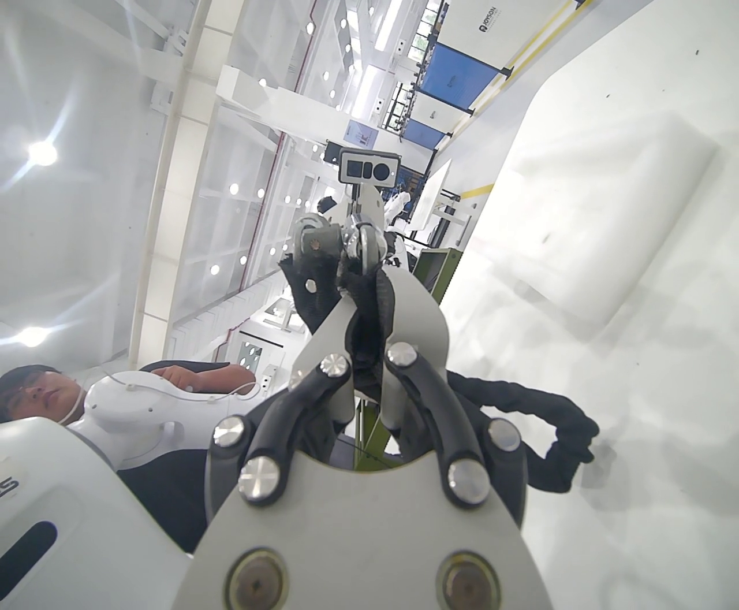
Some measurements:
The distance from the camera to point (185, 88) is 2.88 meters.
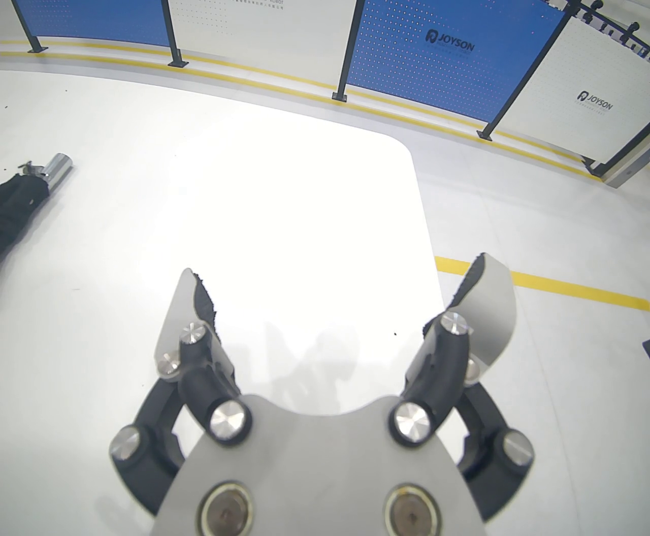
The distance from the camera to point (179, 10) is 1.79 meters.
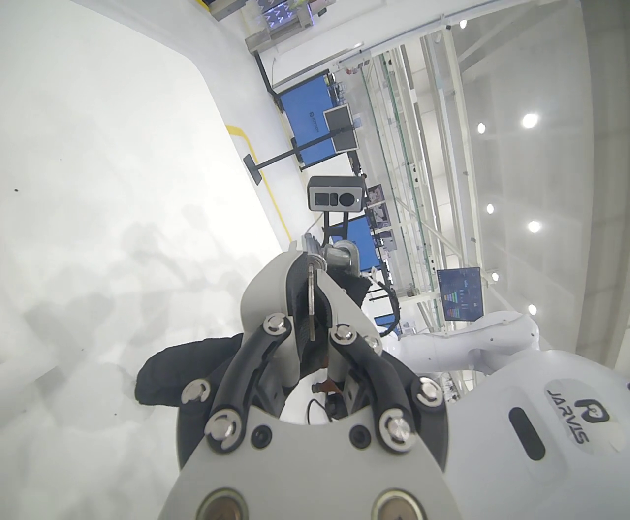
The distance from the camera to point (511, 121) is 3.17 meters.
